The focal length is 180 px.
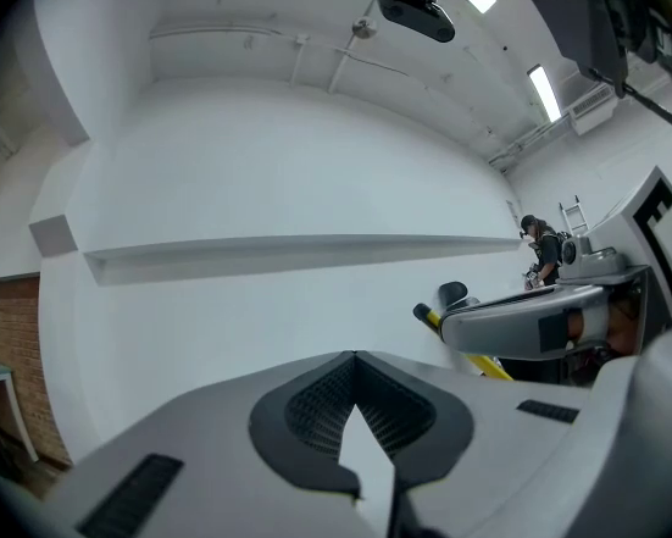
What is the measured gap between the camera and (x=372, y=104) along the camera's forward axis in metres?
1.47

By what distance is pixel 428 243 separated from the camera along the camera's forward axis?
1.41 m

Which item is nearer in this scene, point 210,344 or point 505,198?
point 210,344

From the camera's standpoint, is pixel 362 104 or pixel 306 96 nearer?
pixel 306 96

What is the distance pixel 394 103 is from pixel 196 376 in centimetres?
270.3

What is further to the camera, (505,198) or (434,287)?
(505,198)

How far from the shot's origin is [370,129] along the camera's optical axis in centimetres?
132.8

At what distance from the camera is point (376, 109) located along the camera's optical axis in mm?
1466

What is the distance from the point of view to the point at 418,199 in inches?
50.88

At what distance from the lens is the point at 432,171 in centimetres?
148.4

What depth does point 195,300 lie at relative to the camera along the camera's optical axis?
0.78 meters

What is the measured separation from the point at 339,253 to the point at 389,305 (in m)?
0.47

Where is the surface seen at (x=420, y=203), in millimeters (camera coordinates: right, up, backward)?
(649, 515, -1288)

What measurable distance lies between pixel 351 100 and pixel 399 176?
96.0 cm

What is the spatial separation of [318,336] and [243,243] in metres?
0.61

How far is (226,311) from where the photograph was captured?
82.8 centimetres

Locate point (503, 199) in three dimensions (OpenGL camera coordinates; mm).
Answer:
(2584, 1088, -2094)
